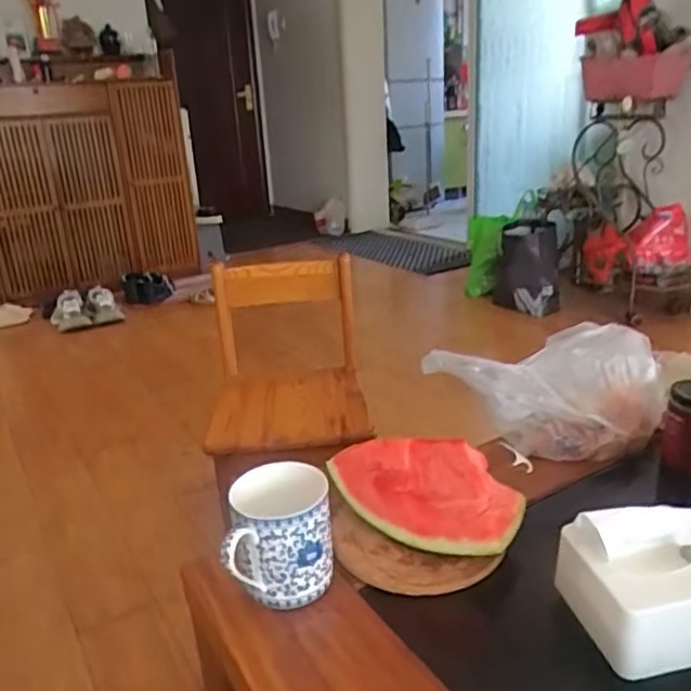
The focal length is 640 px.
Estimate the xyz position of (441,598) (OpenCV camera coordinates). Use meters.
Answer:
(0.090, 0.236, 0.599)

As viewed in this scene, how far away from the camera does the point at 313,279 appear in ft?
4.738

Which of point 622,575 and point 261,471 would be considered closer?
point 622,575

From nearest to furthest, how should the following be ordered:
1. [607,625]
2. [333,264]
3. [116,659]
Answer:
1. [607,625]
2. [116,659]
3. [333,264]

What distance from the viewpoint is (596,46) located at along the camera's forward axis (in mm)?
2562

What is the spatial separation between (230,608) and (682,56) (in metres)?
2.651

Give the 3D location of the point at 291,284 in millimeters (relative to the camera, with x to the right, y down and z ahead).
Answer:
(-121, -138, 1445)

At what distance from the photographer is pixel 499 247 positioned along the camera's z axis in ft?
9.351

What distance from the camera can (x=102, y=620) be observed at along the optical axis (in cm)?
115.0

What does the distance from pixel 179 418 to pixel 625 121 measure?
2068 millimetres

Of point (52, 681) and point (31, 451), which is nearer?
point (52, 681)

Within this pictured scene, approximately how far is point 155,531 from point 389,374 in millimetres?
833

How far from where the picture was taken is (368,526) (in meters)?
0.671

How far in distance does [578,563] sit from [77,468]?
1.541 metres

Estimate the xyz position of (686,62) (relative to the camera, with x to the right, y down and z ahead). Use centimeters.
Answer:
(129.3, -107.5, 243.3)

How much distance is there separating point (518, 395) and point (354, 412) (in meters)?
0.531

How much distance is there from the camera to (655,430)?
83.8 cm

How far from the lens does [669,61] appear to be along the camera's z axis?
2419 mm

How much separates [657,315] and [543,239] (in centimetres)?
55.5

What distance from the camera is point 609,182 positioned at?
2.682m

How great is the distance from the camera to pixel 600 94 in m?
2.569

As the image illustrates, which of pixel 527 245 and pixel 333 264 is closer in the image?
pixel 333 264

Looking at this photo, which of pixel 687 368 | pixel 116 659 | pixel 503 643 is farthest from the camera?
pixel 116 659
